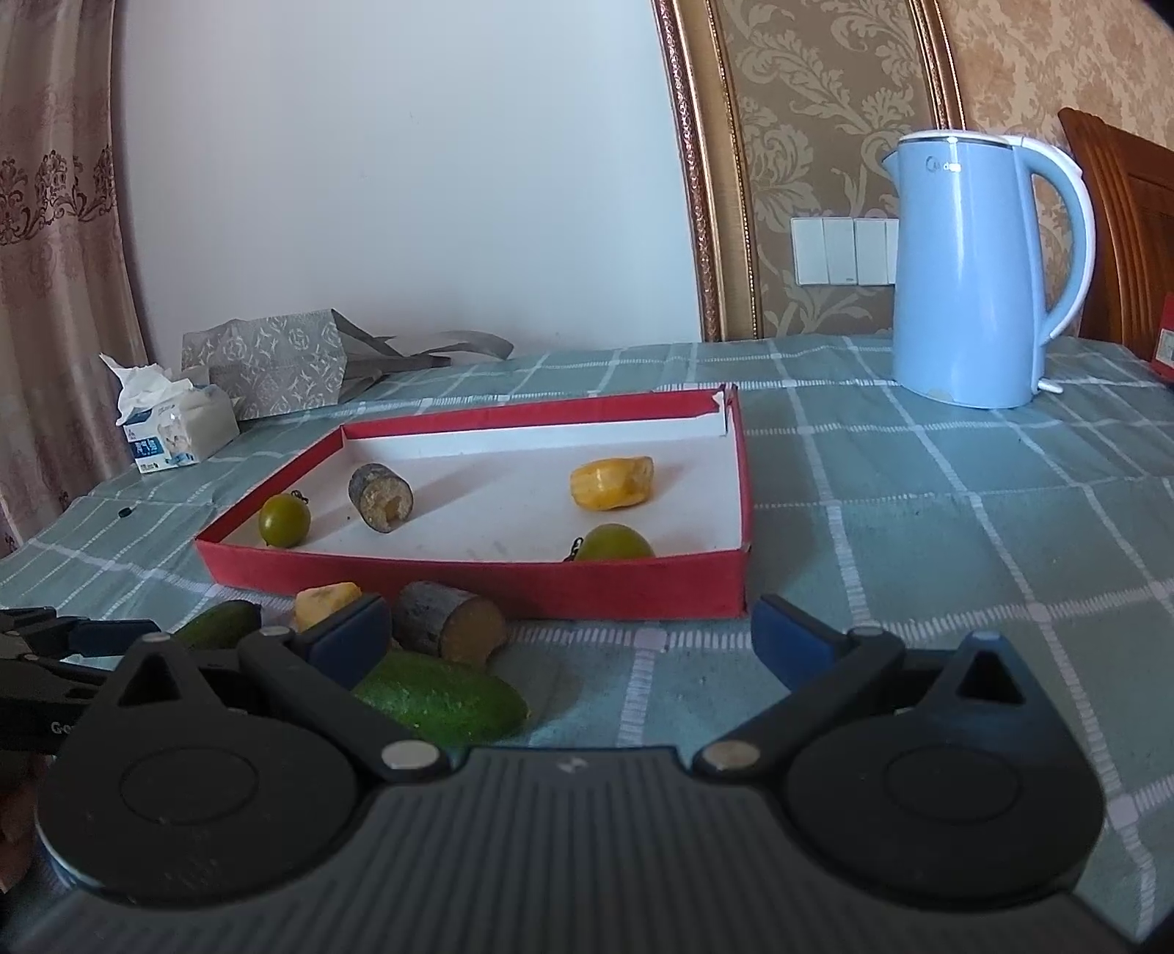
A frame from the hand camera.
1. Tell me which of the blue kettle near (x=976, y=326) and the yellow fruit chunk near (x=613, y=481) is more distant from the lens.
blue kettle
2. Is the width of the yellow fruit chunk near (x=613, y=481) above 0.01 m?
Yes.
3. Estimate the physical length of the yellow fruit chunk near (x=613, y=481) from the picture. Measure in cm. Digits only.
4.6
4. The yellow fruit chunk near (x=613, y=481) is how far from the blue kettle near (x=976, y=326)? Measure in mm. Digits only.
335
